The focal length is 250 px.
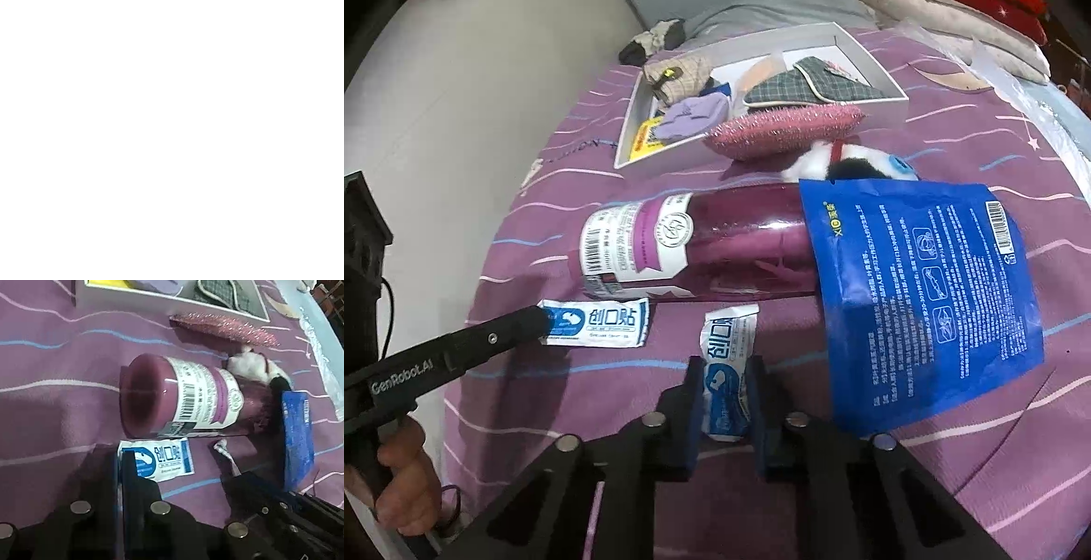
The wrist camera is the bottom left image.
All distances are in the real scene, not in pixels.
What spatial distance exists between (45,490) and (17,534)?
5.6cm

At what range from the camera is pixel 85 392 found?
0.484ft

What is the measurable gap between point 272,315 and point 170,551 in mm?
410

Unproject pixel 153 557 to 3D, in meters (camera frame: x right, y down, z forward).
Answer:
(-0.004, 0.045, 0.072)

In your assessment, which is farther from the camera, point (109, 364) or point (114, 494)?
point (109, 364)

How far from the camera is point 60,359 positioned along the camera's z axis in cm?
14.5

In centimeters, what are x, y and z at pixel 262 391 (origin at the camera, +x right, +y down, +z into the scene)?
(8.1, -2.3, 20.9)

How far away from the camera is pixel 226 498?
185 millimetres

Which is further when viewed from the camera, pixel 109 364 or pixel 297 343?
pixel 297 343

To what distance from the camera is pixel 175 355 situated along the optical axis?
21.2cm

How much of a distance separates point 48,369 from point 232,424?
0.136 metres

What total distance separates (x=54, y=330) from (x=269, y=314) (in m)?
0.349

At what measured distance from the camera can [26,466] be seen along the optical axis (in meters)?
0.111

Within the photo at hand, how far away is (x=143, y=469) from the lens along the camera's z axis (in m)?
0.145

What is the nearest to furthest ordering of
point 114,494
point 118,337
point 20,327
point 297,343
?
1. point 114,494
2. point 20,327
3. point 118,337
4. point 297,343

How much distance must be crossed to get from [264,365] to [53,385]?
197 mm

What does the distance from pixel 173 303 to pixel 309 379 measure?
0.242m

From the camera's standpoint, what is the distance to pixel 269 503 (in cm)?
16.3

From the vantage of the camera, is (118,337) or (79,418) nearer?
(79,418)

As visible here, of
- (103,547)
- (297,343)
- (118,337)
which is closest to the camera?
(103,547)

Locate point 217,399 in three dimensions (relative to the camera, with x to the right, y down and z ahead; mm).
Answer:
(31, -13, 166)

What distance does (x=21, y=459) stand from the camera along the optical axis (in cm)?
11.0

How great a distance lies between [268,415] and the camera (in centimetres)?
21.4
